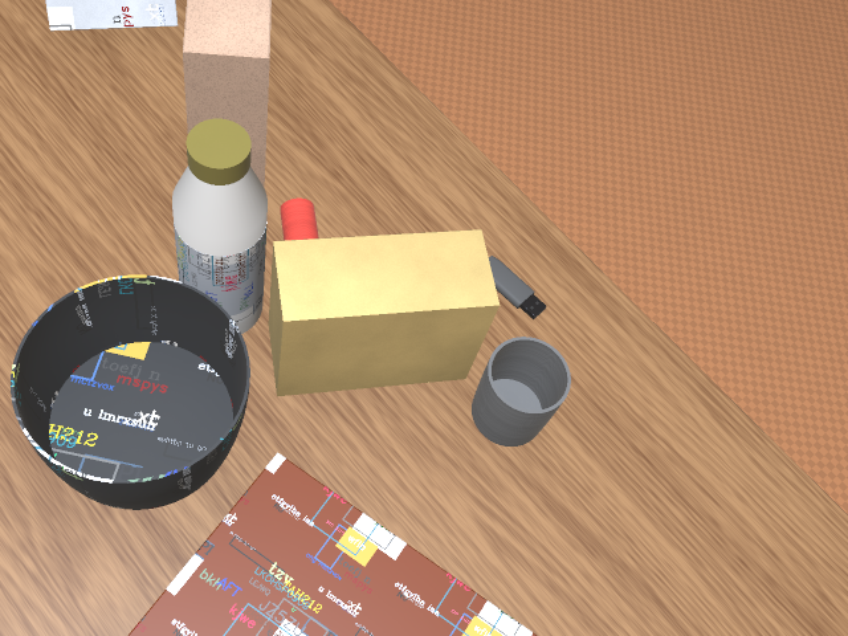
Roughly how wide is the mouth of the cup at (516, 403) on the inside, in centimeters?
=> 4.3
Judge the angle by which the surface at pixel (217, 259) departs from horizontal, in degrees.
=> 90
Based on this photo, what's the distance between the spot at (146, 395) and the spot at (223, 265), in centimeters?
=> 9.5
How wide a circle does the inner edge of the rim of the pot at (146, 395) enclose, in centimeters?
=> 11.2
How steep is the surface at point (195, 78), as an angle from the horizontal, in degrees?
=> 90
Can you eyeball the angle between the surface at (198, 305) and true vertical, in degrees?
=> 3
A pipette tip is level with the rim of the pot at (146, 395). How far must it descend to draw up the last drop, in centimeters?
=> 6.0
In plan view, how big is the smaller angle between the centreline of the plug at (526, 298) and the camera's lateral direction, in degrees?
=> 44
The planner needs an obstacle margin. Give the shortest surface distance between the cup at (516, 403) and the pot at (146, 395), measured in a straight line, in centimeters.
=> 12.9
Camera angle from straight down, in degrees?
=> 31
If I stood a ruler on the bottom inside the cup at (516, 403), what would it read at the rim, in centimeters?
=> 4.8
